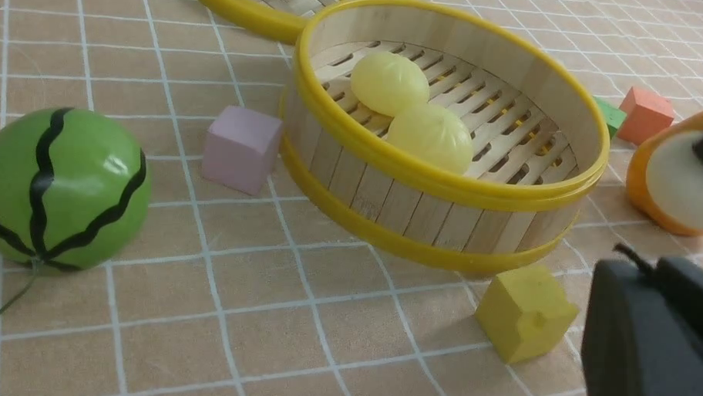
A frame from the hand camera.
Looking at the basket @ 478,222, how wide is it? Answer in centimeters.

19.2 centimeters

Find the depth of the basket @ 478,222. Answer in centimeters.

39.3 centimeters

